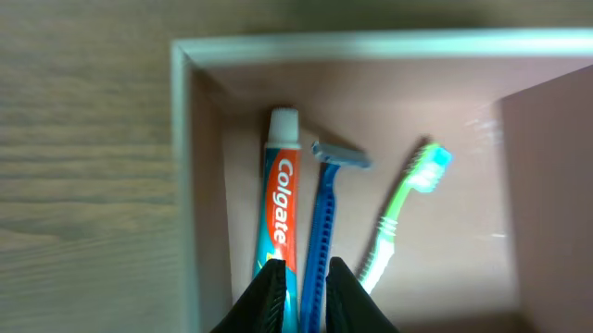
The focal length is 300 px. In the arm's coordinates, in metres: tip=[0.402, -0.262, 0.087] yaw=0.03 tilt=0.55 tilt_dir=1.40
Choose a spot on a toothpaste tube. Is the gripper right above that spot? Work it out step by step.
Toothpaste tube: at (276, 239)
Where the gripper would land: (280, 237)
Gap right in the image: about -0.002 m
Gap up in the image: about -0.001 m
Image right, in the arm's axes = (cos(yaw), sin(yaw)) = (cos(0.03), sin(0.03)) = (1.000, 0.030)
Image up, in the arm's axes = (-sin(yaw), cos(yaw)) = (-0.030, 1.000)
Move = gap right * image right + gap up * image up = -0.002 * (1.000, 0.030) + (-0.001) * (-0.030, 1.000) = (-0.002, -0.001) m
New position = tip + move = (0.402, -0.262) + (-0.002, -0.001) = (0.400, -0.263) m
Distance to move = sqrt((-0.002)^2 + (-0.001)^2) = 0.002 m
Lined up (within 0.02 m)? 0.002 < 0.02, so yes
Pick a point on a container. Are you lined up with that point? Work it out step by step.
Container: at (485, 89)
Where the gripper would land: (280, 237)
Gap right in the image: about 0.127 m
Gap up in the image: about 0.090 m
Image right, in the arm's axes = (cos(yaw), sin(yaw)) = (cos(0.03), sin(0.03)) = (1.000, 0.030)
Image up, in the arm's axes = (-sin(yaw), cos(yaw)) = (-0.030, 1.000)
Move = gap right * image right + gap up * image up = 0.127 * (1.000, 0.030) + 0.090 * (-0.030, 1.000) = (0.124, 0.094) m
New position = tip + move = (0.402, -0.262) + (0.124, 0.094) = (0.526, -0.168) m
Distance to move = sqrt(0.124^2 + 0.094^2) = 0.156 m
Lined up (within 0.02 m)? 0.156 >= 0.02, so no
